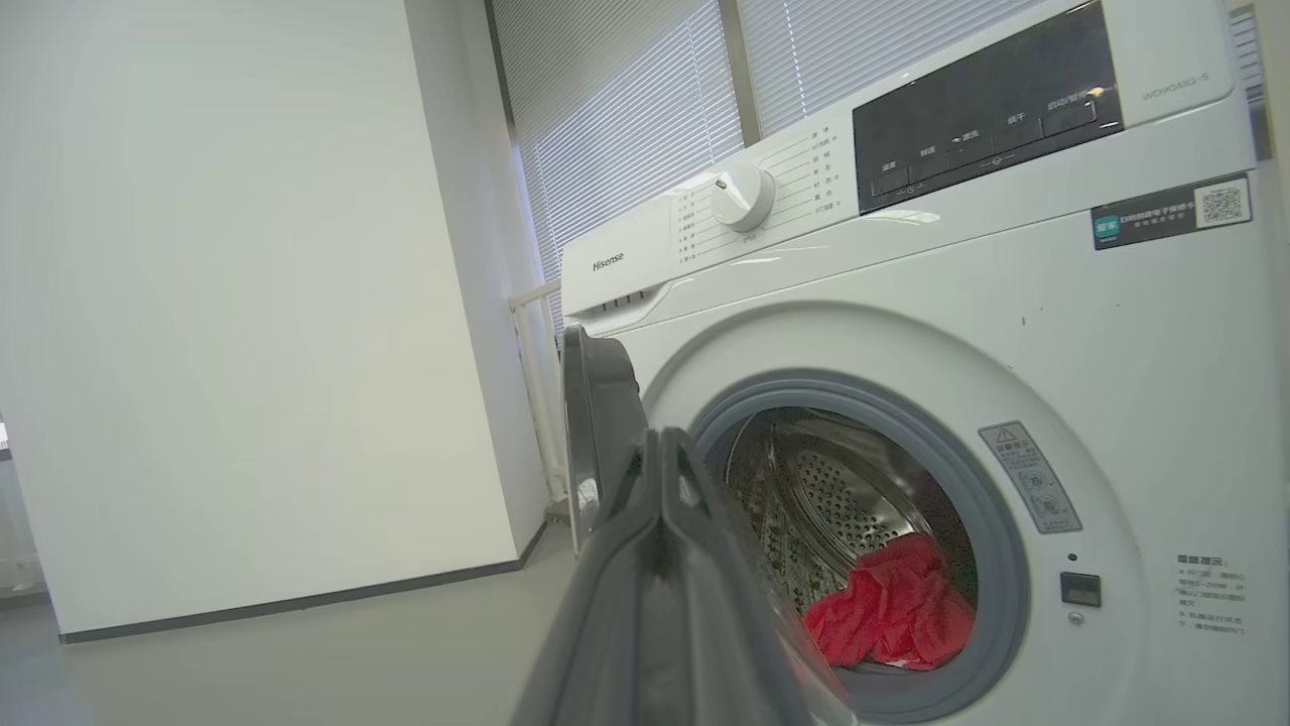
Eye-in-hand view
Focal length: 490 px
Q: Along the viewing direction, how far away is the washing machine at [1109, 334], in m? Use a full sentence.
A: The washing machine at [1109, 334] has a depth from the camera of 0.265m.
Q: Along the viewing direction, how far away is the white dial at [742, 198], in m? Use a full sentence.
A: The white dial at [742, 198] has a depth from the camera of 0.421m.
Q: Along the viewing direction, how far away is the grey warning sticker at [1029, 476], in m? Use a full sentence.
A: The grey warning sticker at [1029, 476] has a depth from the camera of 0.315m.
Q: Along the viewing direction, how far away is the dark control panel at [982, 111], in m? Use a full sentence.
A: The dark control panel at [982, 111] has a depth from the camera of 0.303m.
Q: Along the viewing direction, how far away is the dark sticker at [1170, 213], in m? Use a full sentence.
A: The dark sticker at [1170, 213] has a depth from the camera of 0.243m.
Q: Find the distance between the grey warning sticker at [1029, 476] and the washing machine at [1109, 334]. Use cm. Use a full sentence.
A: The Euclidean distance from the grey warning sticker at [1029, 476] to the washing machine at [1109, 334] measures 10.4cm.
